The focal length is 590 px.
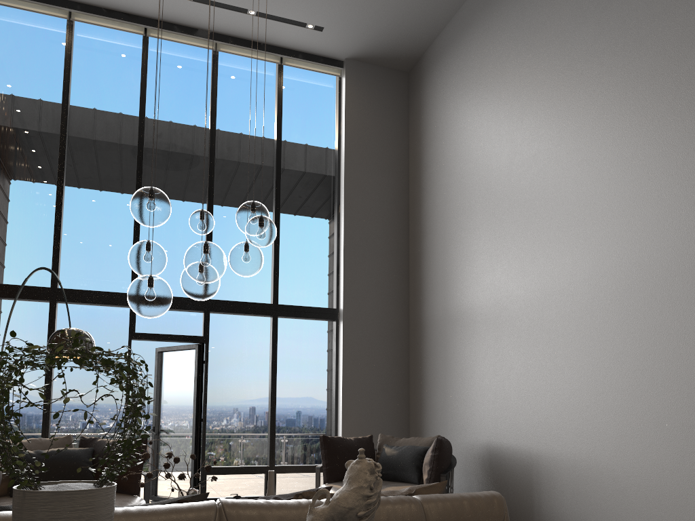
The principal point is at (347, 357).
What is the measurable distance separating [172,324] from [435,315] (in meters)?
3.24

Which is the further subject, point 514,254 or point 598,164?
point 514,254

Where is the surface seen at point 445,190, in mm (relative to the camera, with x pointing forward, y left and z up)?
(7246, -1196, 2036)

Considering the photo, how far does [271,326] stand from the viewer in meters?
7.64

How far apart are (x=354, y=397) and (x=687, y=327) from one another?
4363 mm

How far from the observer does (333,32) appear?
7.56m

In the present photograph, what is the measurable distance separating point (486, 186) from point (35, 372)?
5416mm

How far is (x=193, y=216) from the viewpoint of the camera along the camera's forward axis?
3896 mm

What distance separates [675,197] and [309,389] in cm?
484

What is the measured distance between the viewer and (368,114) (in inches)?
320

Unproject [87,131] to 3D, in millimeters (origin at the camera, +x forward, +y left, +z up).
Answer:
(7138, 3127, 2708)

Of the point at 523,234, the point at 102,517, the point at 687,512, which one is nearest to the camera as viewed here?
the point at 102,517

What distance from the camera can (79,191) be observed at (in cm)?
705

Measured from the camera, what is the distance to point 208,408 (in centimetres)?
731

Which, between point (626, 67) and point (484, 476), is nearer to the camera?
point (626, 67)

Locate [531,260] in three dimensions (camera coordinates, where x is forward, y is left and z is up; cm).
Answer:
(559, -173, 91)

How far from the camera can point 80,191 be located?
278 inches

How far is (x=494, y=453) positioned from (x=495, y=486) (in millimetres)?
324

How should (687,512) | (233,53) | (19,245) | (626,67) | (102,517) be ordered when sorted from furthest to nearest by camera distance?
(233,53), (19,245), (626,67), (687,512), (102,517)

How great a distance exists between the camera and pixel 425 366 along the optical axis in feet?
24.8

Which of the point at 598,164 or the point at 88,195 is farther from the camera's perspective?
the point at 88,195

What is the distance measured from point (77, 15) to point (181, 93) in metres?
1.40

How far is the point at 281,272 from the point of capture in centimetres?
779
